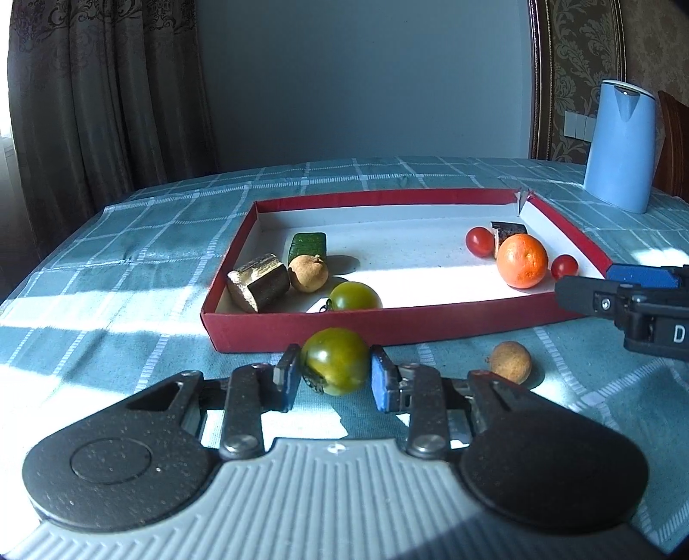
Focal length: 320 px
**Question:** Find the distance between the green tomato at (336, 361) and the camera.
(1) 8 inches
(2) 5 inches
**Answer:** 2

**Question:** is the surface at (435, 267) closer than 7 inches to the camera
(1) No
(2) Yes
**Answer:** 1

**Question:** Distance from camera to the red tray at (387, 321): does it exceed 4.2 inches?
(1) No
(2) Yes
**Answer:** 2

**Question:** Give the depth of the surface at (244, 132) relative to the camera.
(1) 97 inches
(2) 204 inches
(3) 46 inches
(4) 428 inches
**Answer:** 3

